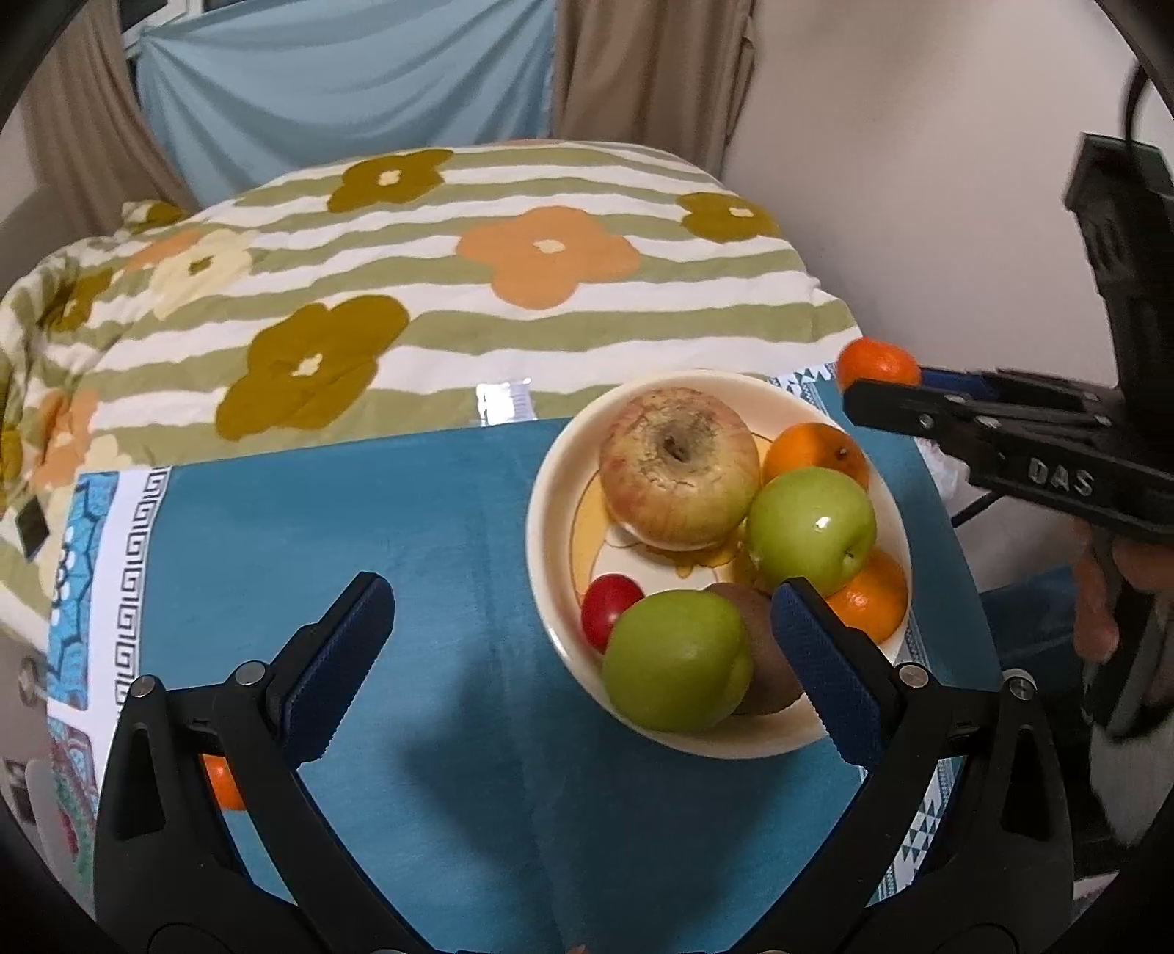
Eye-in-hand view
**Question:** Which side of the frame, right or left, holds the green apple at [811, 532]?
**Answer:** right

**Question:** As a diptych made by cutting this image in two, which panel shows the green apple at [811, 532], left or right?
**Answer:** right

